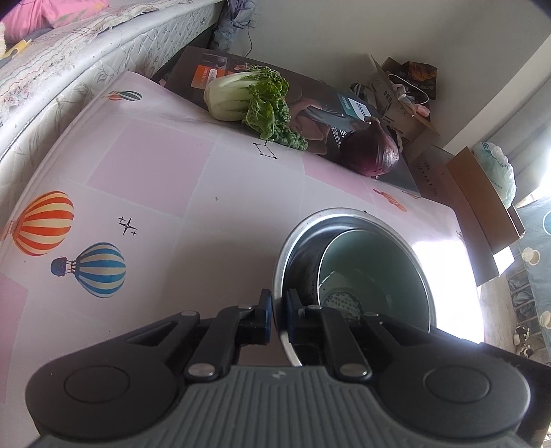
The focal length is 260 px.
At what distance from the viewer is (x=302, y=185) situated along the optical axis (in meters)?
0.273

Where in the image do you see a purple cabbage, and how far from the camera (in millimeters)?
(372,148), 367 millimeters

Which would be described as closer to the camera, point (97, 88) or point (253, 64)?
point (97, 88)

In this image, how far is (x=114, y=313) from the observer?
0.475ft

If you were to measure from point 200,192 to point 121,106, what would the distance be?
16.7 centimetres

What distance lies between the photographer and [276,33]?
45.58 inches

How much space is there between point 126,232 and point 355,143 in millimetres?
346

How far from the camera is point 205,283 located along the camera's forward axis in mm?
184

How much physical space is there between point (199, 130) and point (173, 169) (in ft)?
0.222

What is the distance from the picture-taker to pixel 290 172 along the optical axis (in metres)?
0.276

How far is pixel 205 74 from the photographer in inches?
15.95

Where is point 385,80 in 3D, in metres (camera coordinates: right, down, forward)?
(0.633, -0.911, 1.215)

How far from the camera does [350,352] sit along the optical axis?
6.8 centimetres

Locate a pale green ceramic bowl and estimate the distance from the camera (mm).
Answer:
(375, 269), 197 mm

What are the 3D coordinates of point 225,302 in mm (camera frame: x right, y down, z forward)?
(-38, 49, 183)

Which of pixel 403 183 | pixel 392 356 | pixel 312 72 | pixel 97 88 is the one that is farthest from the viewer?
pixel 312 72

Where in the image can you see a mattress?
(69, 69)

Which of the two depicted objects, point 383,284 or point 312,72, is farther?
point 312,72

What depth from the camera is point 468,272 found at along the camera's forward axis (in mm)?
351

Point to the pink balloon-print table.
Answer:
[144,165]

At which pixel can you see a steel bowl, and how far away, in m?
(348, 215), 0.183 m

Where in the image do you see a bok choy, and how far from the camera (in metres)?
(248, 96), 0.309 metres

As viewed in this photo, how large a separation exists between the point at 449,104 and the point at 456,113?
0.275 feet
